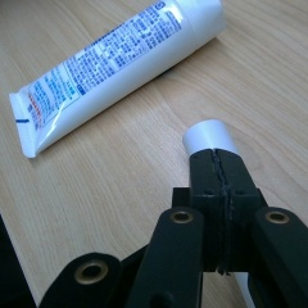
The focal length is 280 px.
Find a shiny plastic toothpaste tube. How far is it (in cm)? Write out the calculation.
Position in the image: (112, 65)
Endpoints: (98, 40), (132, 92)
Apparent span = √((132 - 98)² + (92 - 40)²) = 62 px
Real span ≈ 3.9 cm
Depth = focal length · real span / apparent span = 280 · 3.9 / 62 = 17.6 cm
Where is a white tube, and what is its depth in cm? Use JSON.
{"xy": [209, 136], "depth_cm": 13.4}
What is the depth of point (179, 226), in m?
0.066
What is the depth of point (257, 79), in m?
0.186
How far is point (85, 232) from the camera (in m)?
0.150
